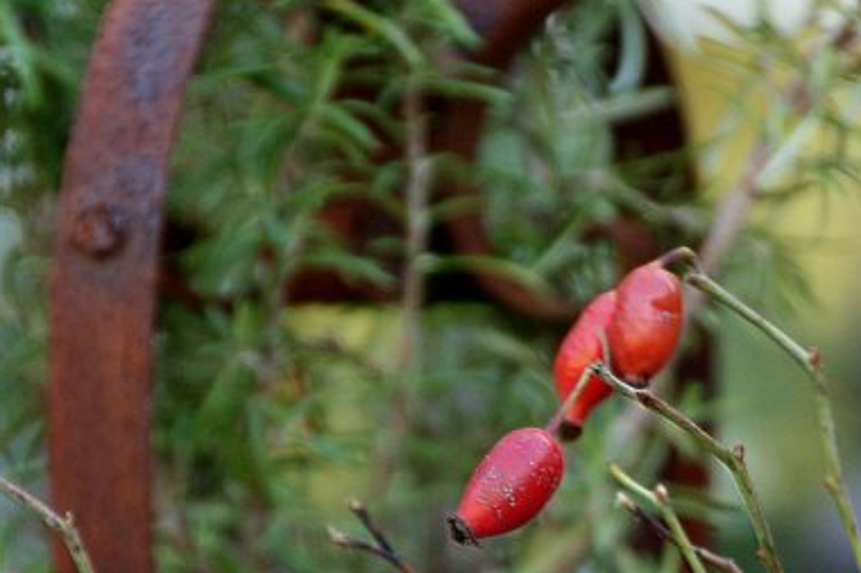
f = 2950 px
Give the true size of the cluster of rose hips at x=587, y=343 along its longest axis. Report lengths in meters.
I'd say 0.041 m.

